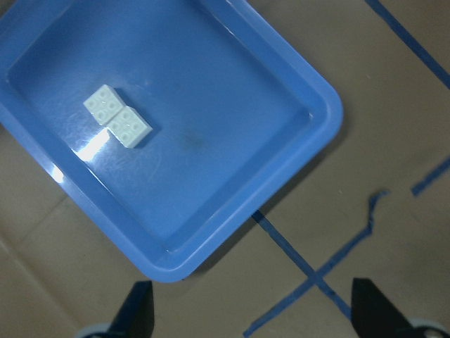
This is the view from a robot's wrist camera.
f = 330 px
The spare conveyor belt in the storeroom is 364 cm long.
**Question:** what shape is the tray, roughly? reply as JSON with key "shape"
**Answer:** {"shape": "rounded rectangle"}

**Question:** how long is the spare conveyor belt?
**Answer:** 364 cm

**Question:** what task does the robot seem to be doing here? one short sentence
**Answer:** It seems to be picking small white blocks from a tray or placing them in it.

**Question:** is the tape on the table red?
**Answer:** No, it's blue.

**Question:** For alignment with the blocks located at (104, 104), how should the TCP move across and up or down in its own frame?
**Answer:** left: 14cm, up: 10cm

